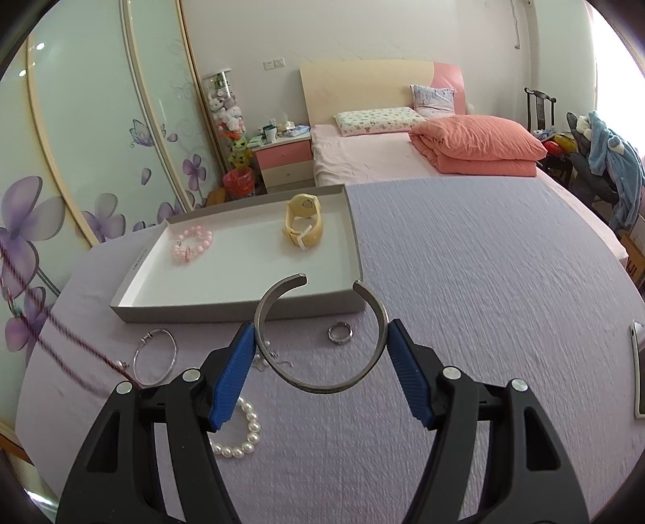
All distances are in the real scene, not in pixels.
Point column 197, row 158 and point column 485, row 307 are 6.7 ft apart.
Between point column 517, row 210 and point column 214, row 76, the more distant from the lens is point column 214, row 76.
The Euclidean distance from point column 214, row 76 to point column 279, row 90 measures 1.9 ft.
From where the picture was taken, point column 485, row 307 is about 0.7 ft away.
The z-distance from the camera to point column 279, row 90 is 5.7 ft.
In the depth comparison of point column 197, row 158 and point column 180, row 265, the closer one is point column 180, row 265.
